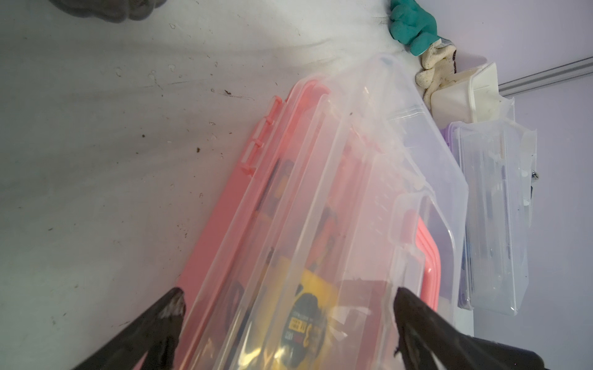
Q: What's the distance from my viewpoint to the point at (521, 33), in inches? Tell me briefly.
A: 18.0in from the camera.
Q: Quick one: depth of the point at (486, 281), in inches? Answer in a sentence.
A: The depth is 11.9in.
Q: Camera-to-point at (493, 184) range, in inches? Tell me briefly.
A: Close to 12.1in.
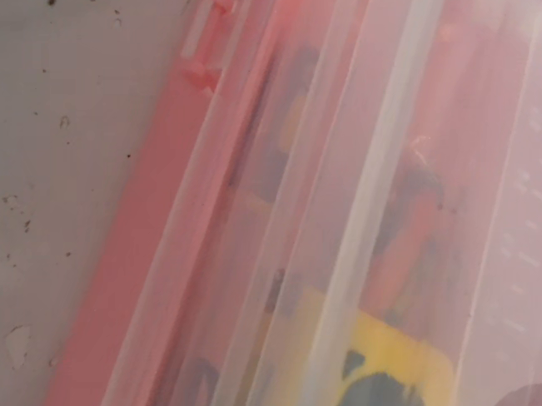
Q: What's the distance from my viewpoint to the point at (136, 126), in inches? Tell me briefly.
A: 7.2in from the camera.
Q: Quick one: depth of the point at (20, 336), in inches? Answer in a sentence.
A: The depth is 6.6in.
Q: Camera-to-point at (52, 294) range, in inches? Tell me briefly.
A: Close to 6.8in.
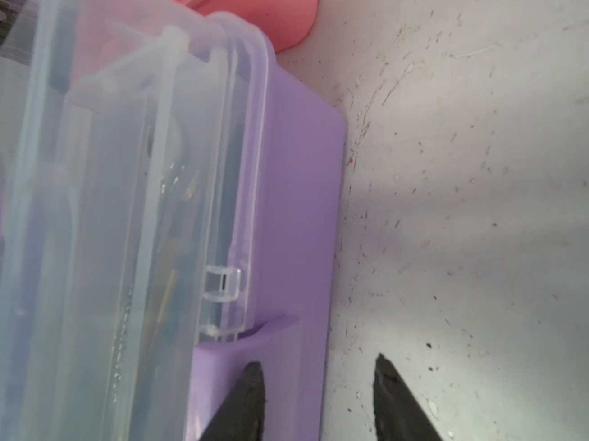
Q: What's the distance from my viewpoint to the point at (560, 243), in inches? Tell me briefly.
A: 4.1in from the camera.
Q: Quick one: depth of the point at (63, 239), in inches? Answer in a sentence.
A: The depth is 3.7in.
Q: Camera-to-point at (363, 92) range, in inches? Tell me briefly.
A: Close to 6.4in.
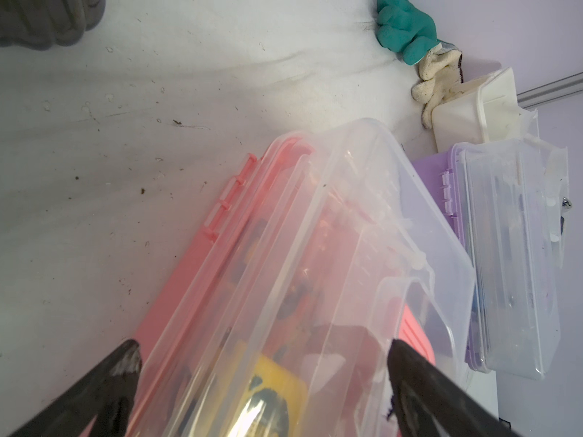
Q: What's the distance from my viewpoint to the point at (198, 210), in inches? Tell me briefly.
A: 7.1in from the camera.
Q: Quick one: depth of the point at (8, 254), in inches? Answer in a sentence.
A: The depth is 4.5in.
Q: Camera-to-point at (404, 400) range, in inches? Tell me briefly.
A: Close to 3.6in.
